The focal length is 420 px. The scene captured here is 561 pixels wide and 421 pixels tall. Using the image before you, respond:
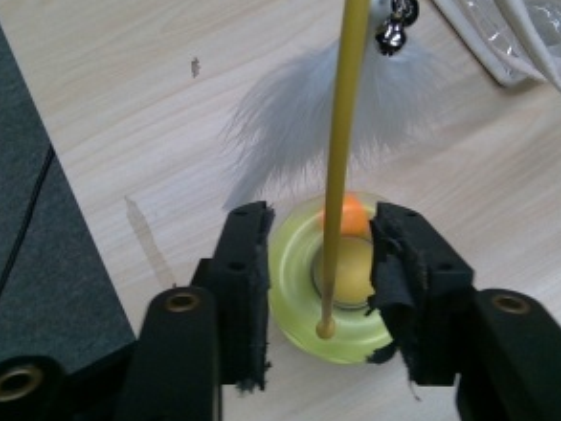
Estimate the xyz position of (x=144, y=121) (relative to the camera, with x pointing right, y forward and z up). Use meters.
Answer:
(-0.093, 0.288, 0.061)

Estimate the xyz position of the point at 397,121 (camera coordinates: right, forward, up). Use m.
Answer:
(0.079, 0.279, 0.060)

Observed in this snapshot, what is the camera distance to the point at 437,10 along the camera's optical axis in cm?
29.6

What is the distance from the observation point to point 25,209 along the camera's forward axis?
94.1 centimetres

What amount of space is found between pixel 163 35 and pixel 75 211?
74.4 centimetres

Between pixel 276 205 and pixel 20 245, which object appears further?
pixel 20 245

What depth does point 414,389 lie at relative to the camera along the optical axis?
0.241 meters

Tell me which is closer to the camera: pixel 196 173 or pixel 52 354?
pixel 196 173

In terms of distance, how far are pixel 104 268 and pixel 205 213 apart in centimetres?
72.2

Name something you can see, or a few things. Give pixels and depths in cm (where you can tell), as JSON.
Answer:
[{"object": "green toy", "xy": [293, 293], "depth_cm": 21.2}, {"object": "yellow wand", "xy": [343, 138]}]

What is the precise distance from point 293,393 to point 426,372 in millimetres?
183

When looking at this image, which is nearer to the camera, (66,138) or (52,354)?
(66,138)

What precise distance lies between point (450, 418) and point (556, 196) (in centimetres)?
15.4

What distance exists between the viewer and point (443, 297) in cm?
7.6

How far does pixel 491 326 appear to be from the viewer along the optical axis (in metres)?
0.064

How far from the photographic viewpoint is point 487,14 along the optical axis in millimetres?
290

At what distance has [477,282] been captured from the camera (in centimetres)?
25.3

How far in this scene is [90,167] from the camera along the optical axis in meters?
0.283
